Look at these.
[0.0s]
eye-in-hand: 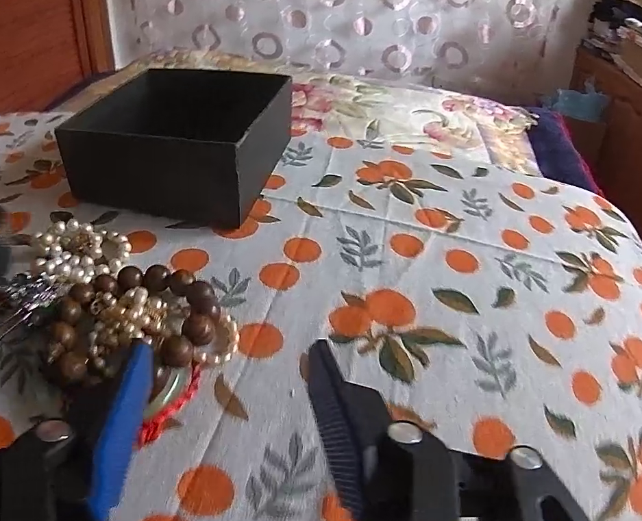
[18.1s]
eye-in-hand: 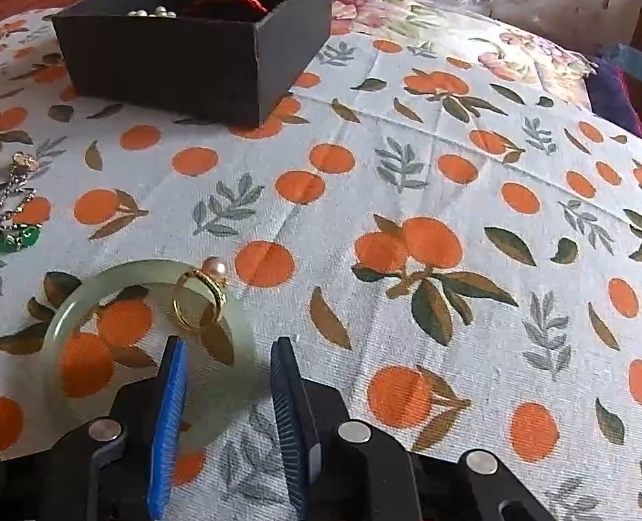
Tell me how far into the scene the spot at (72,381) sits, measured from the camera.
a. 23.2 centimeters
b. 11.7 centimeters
b.
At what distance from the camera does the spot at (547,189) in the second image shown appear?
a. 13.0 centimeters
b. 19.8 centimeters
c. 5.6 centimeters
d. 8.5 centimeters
b.
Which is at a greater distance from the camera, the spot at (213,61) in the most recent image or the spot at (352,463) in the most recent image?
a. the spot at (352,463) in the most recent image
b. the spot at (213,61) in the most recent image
b.
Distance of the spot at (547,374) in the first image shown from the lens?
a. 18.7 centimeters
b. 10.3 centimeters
a.
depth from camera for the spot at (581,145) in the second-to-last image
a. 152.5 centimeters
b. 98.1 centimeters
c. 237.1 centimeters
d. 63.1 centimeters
a.
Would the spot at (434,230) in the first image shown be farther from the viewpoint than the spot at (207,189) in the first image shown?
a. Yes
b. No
a.
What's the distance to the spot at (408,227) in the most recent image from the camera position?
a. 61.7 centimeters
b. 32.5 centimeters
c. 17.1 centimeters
c.
